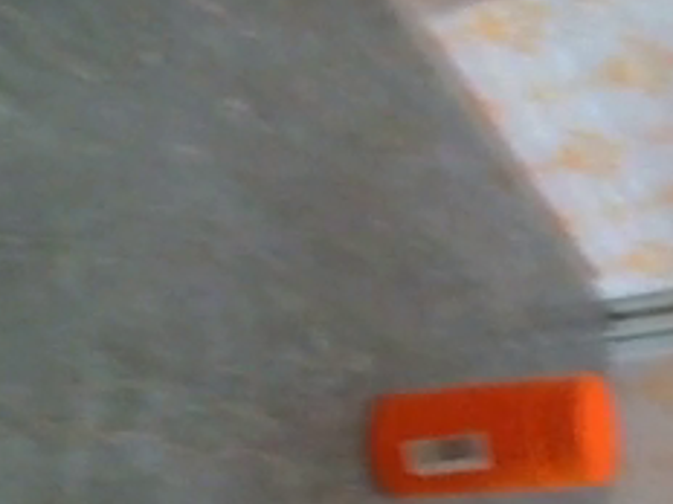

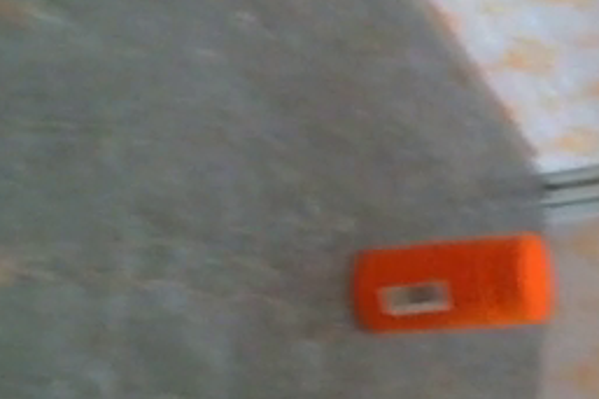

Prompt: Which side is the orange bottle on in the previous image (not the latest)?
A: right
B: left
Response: A

